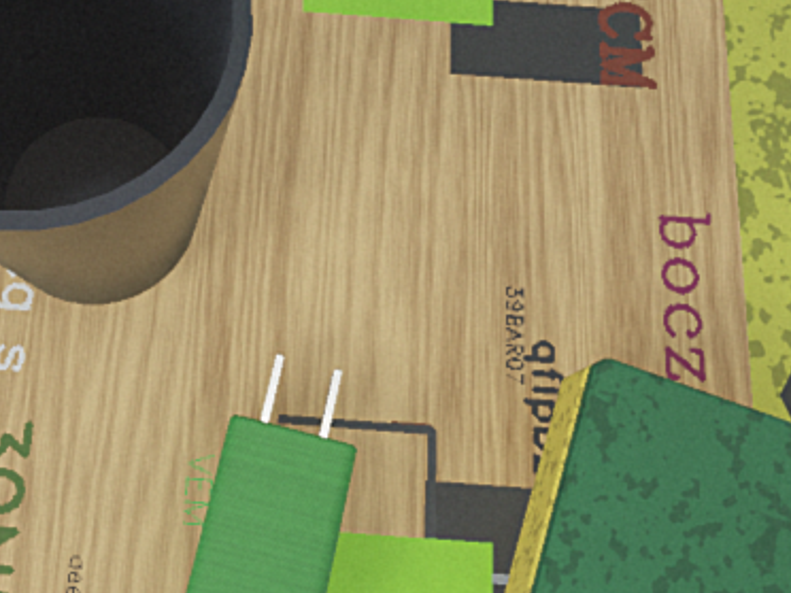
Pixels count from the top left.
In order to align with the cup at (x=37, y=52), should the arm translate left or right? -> Going by the photo, left.
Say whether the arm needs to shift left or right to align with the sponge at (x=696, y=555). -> Easy: right.
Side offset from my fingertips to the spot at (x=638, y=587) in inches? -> My estimate is 3 in to the right.
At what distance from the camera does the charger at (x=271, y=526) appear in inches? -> Its depth is about 9 in.
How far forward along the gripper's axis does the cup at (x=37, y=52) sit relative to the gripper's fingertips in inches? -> 5 in forward.
